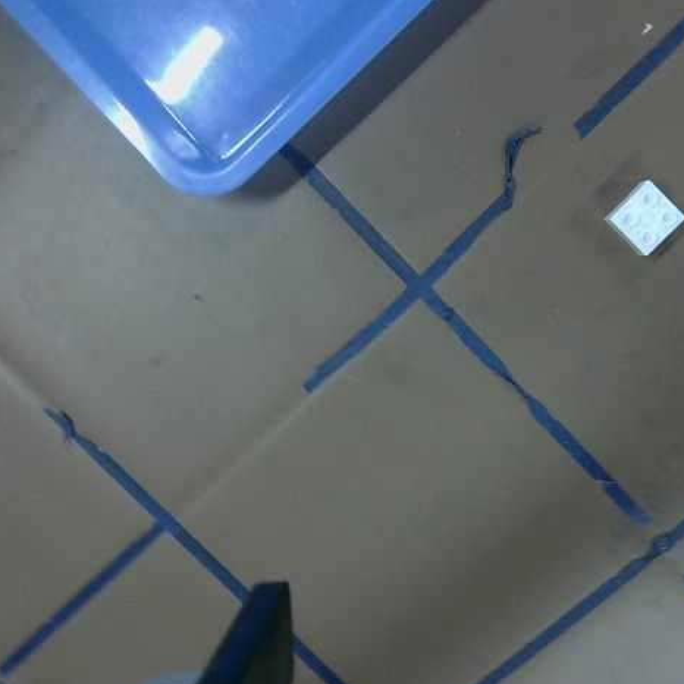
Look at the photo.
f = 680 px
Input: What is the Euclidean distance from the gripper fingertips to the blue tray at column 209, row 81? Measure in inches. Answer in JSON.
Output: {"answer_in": 14.7}
